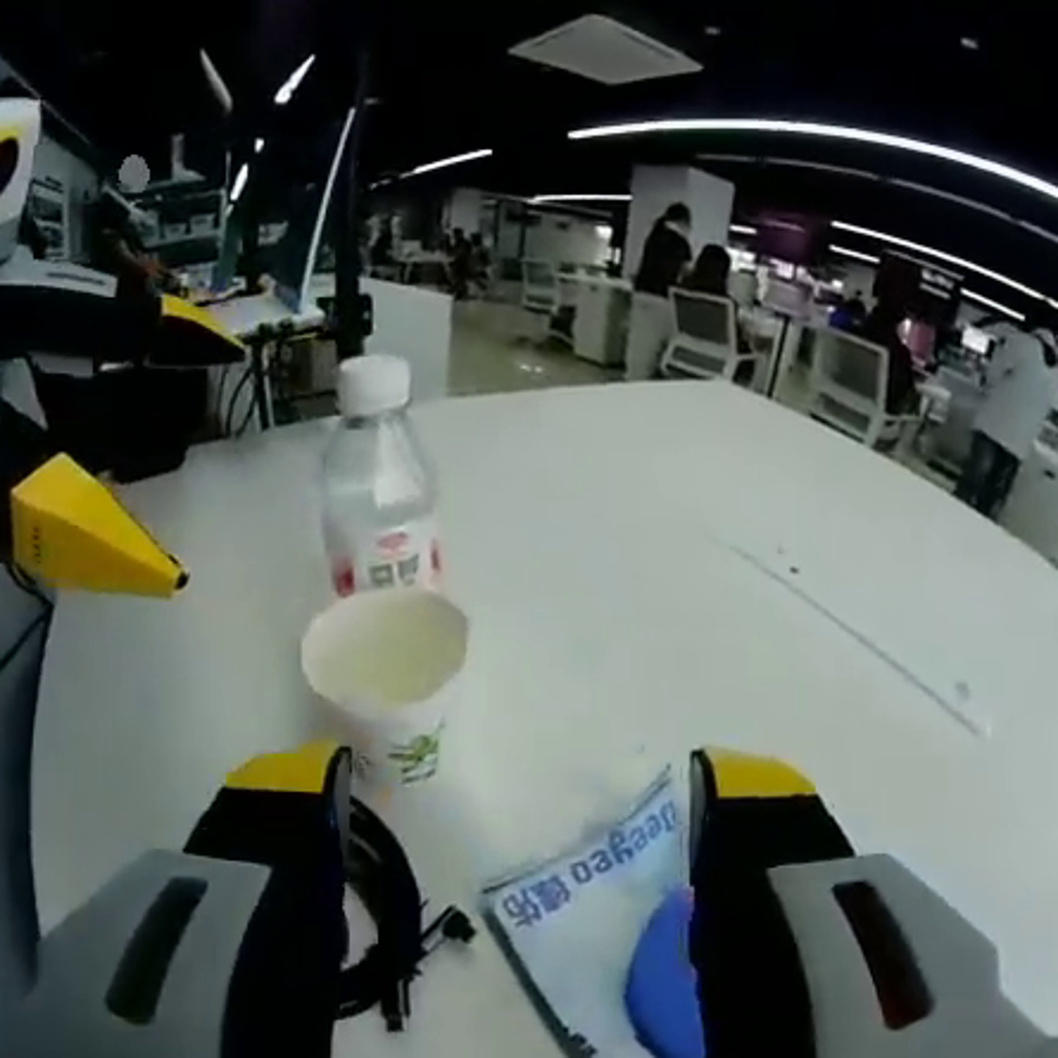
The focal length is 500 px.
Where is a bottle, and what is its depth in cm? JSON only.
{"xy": [379, 479], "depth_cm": 21.0}
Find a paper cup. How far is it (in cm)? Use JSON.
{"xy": [383, 655], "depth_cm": 21.2}
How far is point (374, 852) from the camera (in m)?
0.177
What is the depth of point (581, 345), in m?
4.101
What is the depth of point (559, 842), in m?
0.198
